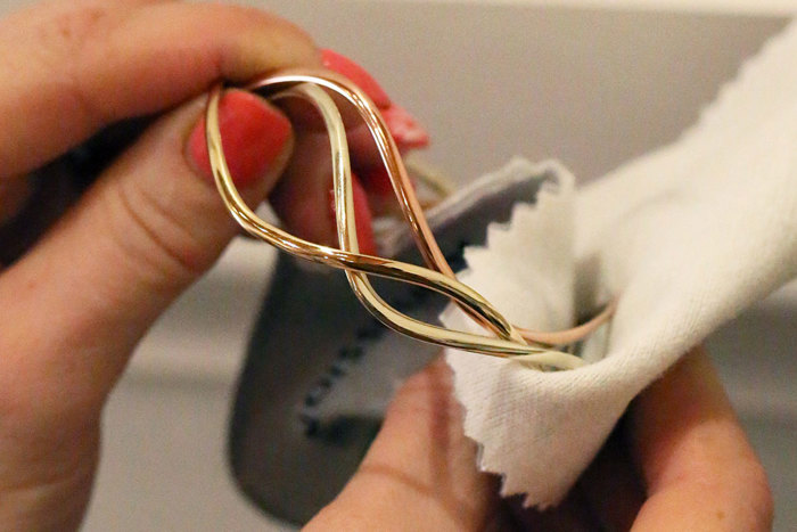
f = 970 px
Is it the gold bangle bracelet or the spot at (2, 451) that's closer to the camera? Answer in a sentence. When the gold bangle bracelet and the spot at (2, 451) are compared by distance to the camera, the closer is the gold bangle bracelet.
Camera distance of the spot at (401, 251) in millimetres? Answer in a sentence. The spot at (401, 251) lies at roughly 164 mm from the camera.
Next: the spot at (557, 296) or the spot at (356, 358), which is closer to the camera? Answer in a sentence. Measured from the camera, the closer of the spot at (557, 296) and the spot at (356, 358) is the spot at (557, 296).
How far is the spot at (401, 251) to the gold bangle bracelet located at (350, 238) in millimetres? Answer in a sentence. distance from the spot at (401, 251) to the gold bangle bracelet located at (350, 238) is roughly 42 mm
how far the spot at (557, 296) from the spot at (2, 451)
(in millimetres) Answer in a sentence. distance from the spot at (557, 296) to the spot at (2, 451) is roughly 95 mm
